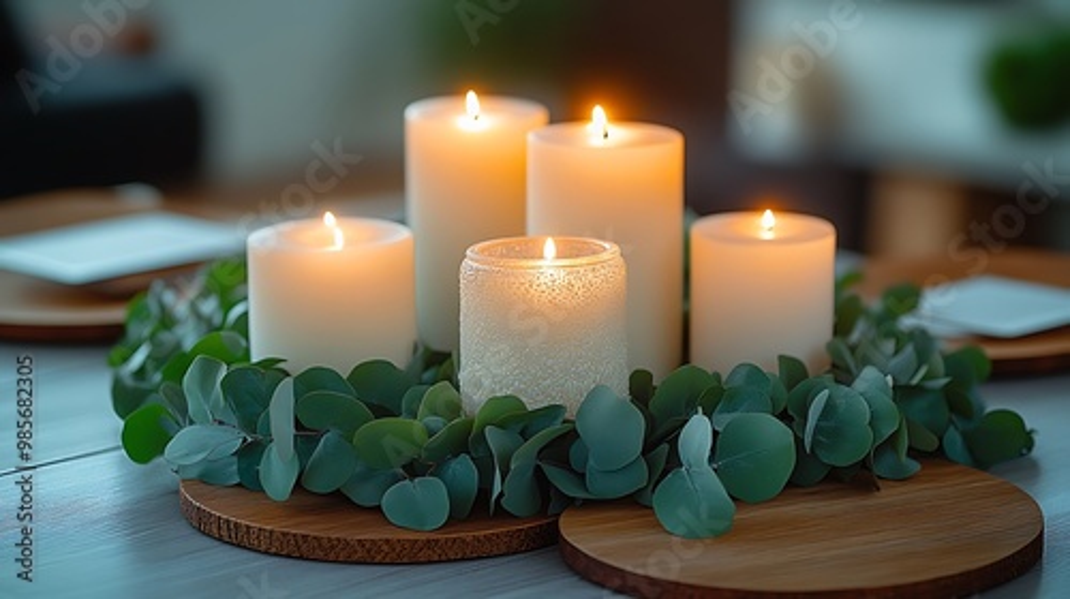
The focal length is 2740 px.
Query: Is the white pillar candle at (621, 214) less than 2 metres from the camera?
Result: yes
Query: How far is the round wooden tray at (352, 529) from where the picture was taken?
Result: approximately 1.22 metres
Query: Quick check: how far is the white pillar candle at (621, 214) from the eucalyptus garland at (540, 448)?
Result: approximately 0.16 metres
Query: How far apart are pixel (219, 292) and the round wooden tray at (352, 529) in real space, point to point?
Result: approximately 0.33 metres
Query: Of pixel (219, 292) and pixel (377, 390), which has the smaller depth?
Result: pixel (377, 390)
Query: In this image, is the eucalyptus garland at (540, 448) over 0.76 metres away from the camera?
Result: yes
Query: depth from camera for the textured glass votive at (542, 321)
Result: approximately 1.25 metres
